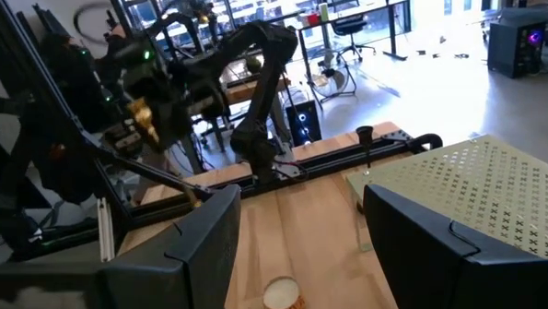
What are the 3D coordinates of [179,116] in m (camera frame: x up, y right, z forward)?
(0.057, -0.142, 0.452)

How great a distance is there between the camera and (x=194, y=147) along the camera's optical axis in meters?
1.81

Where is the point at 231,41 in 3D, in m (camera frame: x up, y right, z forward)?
(0.228, -0.086, 0.607)

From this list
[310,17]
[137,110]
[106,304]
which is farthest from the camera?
[310,17]

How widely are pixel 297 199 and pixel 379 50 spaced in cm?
436.8

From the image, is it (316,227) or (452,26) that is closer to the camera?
(316,227)

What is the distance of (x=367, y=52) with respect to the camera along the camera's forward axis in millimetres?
4440

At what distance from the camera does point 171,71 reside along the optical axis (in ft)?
1.73

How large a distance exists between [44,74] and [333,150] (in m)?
0.65

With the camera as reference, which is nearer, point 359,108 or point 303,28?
point 359,108

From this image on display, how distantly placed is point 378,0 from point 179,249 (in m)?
4.80

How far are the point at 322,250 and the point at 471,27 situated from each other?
481.8 centimetres

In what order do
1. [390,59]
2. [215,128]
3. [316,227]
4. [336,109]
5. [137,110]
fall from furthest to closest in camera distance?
1. [390,59]
2. [336,109]
3. [215,128]
4. [316,227]
5. [137,110]

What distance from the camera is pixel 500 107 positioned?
2.43 meters

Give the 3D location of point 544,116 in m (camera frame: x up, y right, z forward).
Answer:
(0.281, 2.016, 2.162)

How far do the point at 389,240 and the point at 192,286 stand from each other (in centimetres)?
5.6

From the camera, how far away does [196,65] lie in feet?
1.80

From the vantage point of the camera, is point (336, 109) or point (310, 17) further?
point (310, 17)

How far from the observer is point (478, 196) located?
347 millimetres

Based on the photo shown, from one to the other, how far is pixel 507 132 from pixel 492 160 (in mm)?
2226

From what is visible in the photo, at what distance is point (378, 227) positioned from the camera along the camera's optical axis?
0.09 meters

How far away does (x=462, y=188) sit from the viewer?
0.37 m

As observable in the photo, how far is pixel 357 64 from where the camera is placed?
453.6 centimetres
